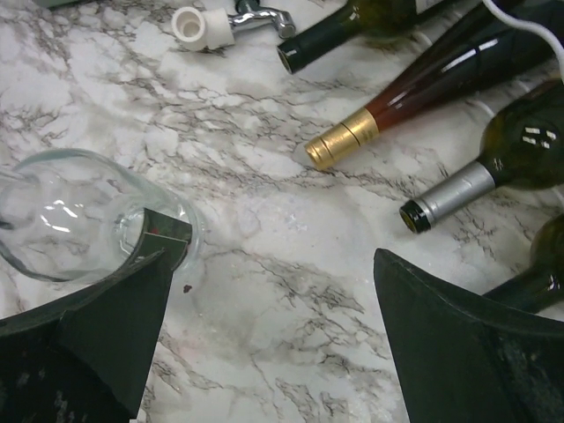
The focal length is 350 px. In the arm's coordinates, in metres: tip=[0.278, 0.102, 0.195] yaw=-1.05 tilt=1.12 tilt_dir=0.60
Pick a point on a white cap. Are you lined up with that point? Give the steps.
White cap: at (200, 30)
Where the gripper would land if lowered vertically: (311, 280)
Error right in the picture ~ -0.098 m
Error up in the picture ~ 0.247 m
Picture right, in the arm's axes = (cos(yaw), sin(yaw)) = (cos(-1.05), sin(-1.05)) = (0.498, -0.867)
Picture up, in the arm's axes = (-sin(yaw), cos(yaw)) = (0.867, 0.498)
Move = error right * picture right + error up * picture up = -0.098 * (0.498, -0.867) + 0.247 * (0.867, 0.498) = (0.165, 0.208) m
Goal = tip + move = (0.278, 0.102) + (0.165, 0.208) = (0.443, 0.310) m
Length of the move = sqrt(0.165**2 + 0.208**2) = 0.265 m
Lined up (within 0.02 m)? 0.265 >= 0.02, so no
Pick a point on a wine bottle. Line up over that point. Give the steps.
Wine bottle: at (382, 18)
Where the gripper would land if lowered vertically: (311, 280)
Error right in the picture ~ 0.076 m
Error up in the picture ~ 0.221 m
Picture right, in the arm's axes = (cos(yaw), sin(yaw)) = (cos(-1.05), sin(-1.05)) = (0.498, -0.867)
Picture up, in the arm's axes = (-sin(yaw), cos(yaw)) = (0.867, 0.498)
Move = error right * picture right + error up * picture up = 0.076 * (0.498, -0.867) + 0.221 * (0.867, 0.498) = (0.229, 0.044) m
Goal = tip + move = (0.278, 0.102) + (0.229, 0.044) = (0.507, 0.146) m
Length of the move = sqrt(0.229**2 + 0.044**2) = 0.233 m
Already lined up (within 0.02 m)? 0.233 >= 0.02, so no
